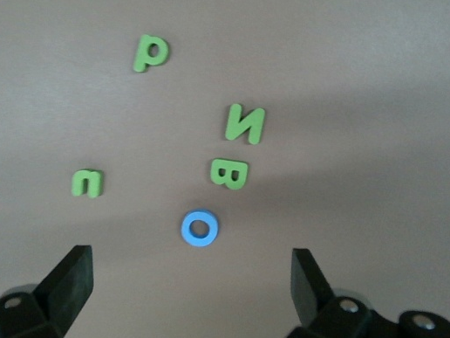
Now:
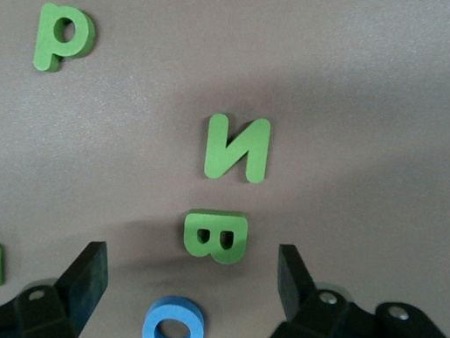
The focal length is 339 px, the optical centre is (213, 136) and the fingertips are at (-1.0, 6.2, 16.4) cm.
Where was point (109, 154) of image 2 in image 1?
[170, 122]
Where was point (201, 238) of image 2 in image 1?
[220, 173]
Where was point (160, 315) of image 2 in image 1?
[192, 218]
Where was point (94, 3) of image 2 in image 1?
[169, 36]
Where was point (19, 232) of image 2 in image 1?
[114, 164]
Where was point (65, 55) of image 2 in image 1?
[152, 64]
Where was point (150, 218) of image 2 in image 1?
[191, 160]
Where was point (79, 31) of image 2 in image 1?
[161, 51]
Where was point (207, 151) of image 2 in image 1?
[227, 124]
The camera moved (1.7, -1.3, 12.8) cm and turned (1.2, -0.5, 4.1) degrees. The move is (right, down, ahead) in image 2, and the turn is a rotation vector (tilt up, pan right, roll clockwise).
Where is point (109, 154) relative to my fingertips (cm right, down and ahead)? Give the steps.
In image 1: (170, 122)
Lens distortion: small
With the camera's turn undone = (170, 122) rotated by (-1.2, 0.5, -4.1) degrees = (172, 132)
Parallax in x = 172 - 109 = 63 px
Pixels from centre = 172 - 213 = -41 px
Depth = (focal length · move right - pixels from centre · move ahead) / parallax = (339 · 1.7 - (-41) · 12.8) / 63 = (576.3 - (-524.8)) / 63 = 1101.1 / 63 = 17.5 cm
Right of the camera = (x - centre x) · depth / focal length = (109 - 213) · 17.5 / 339 = -5.4 cm
Down from the camera = (y - centre y) · depth / focal length = (154 - 136) · 17.5 / 339 = 0.9 cm
Offset = (right, down, depth) - fingertips = (-5.4, 0.9, 17.5) - (-1.0, 6.2, 16.4) = (-4.4, -5.3, 1.1) cm
Would the fingertips close on that exact spot? no
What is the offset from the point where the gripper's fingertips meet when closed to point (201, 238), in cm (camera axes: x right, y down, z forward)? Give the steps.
In image 1: (220, 173)
Lens distortion: small
With the camera's turn undone = (220, 173) rotated by (-1.2, 0.5, -4.1) degrees = (226, 180)
Parallax in y = 180 - 238 = -58 px
Pixels from centre = 180 - 136 = 44 px
Depth = (focal length · move down - pixels from centre · move ahead) / parallax = (339 · (-1.3) - 44 · 12.8) / (-58) = (-440.7 - 563.2) / (-58) = -1003.9 / (-58) = 17.3 cm
Right of the camera = (x - centre x) · depth / focal length = (201 - 213) · 17.3 / 339 = -0.6 cm
Down from the camera = (y - centre y) · depth / focal length = (238 - 136) · 17.3 / 339 = 5.2 cm
Offset = (right, down, depth) - fingertips = (-0.6, 5.2, 17.3) - (-1.0, 6.2, 16.4) = (0.4, -1.0, 0.9) cm
Would the fingertips close on that exact spot? maybe
